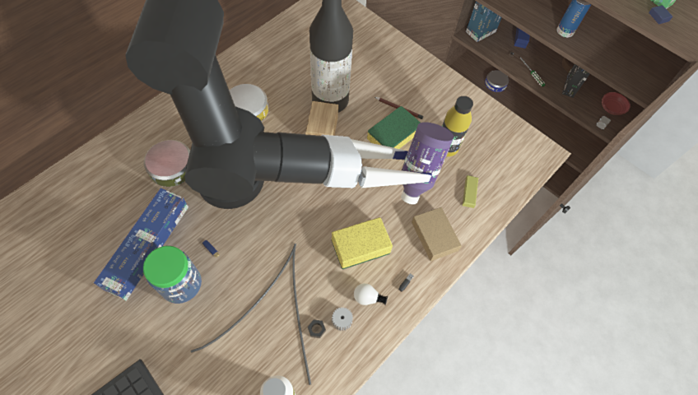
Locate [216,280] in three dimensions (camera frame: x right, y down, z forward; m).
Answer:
(-0.224, 0.139, 0.834)

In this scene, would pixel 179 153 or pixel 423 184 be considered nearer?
pixel 423 184

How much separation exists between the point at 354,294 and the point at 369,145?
0.245 meters

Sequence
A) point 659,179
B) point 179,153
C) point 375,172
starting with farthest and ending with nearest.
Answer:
point 659,179, point 179,153, point 375,172

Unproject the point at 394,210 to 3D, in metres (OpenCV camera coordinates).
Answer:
(0.084, 0.023, 0.908)

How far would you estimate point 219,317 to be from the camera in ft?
2.646

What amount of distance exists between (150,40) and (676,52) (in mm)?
1296

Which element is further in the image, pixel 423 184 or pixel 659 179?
pixel 659 179

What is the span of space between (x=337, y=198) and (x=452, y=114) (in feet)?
0.838

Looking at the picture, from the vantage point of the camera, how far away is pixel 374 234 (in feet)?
2.770

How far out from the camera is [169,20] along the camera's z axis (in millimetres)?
557

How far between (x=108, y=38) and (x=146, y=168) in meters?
0.264

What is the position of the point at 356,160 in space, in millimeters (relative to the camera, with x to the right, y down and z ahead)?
(12, -56, 735)

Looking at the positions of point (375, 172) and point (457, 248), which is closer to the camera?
point (375, 172)

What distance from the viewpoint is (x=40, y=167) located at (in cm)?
100.7

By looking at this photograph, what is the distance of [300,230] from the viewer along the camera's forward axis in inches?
34.71

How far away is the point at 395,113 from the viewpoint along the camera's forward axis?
38.21 inches

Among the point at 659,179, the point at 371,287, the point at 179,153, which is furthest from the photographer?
the point at 659,179

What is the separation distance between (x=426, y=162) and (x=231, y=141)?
1.011 ft

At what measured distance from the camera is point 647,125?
1874 millimetres

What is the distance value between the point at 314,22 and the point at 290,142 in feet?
0.819

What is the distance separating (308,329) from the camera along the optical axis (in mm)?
799

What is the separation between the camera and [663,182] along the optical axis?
200.9cm
